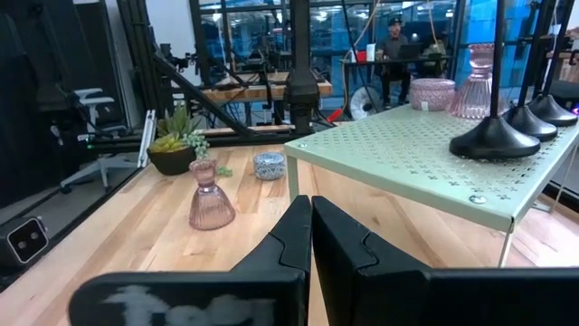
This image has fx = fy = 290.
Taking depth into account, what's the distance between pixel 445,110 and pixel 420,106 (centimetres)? 3.5cm.
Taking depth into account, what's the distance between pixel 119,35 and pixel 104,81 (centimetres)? 52.4cm.
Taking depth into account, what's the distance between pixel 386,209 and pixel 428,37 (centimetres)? 384.0cm.
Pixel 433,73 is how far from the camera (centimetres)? 350.2cm.
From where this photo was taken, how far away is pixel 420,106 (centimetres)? 43.4cm.
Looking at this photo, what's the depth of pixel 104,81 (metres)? 3.212m.
